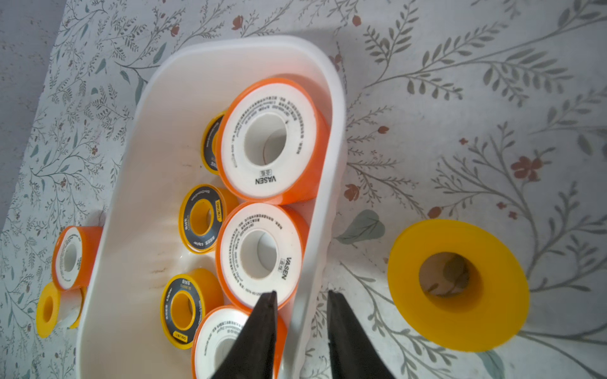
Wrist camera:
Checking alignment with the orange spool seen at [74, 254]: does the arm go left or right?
left
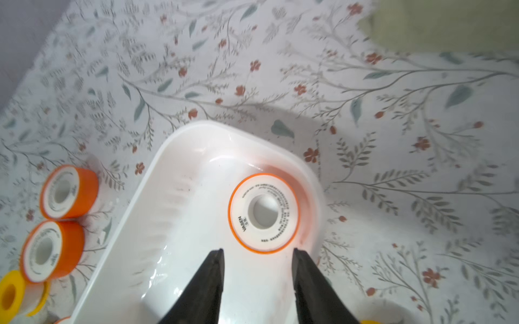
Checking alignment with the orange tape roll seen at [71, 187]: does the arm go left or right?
left
